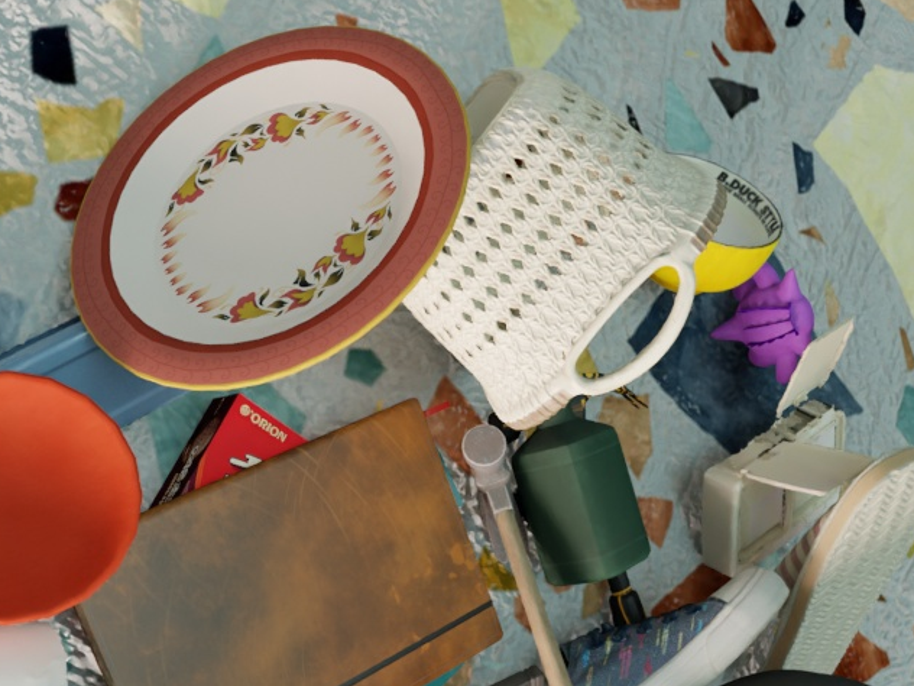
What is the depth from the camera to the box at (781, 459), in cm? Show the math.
Opposite edges: (852, 333), (699, 521)
Physical size across the view: about 18.0 cm
Size in pixels = sqrt((852 - 699)^2 + (521 - 333)^2) = 242 px
Focal length: about 1330 px
Distance = focal length * physical size / size in pixels = 1330 * 18.0 / 242 = 98.9 cm
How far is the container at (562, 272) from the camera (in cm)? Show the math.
Opposite edges: (610, 112), (507, 425)
Physical size across the view: about 19.5 cm
Size in pixels = sqrt((610 - 507)^2 + (425 - 112)^2) = 330 px
Distance = focal length * physical size / size in pixels = 1330 * 19.5 / 330 = 78.6 cm
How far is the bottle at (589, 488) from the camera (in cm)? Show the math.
Opposite edges: (561, 413), (612, 578)
Physical size across the view: about 11.4 cm
Size in pixels = sqrt((612 - 561)^2 + (578 - 413)^2) = 173 px
Distance = focal length * physical size / size in pixels = 1330 * 11.4 / 173 = 87.6 cm
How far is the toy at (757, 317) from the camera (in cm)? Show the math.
Opposite edges: (795, 273), (748, 357)
Physical size across the view: about 7.3 cm
Size in pixels = sqrt((795 - 748)^2 + (357 - 273)^2) = 96 px
Distance = focal length * physical size / size in pixels = 1330 * 7.3 / 96 = 101.1 cm
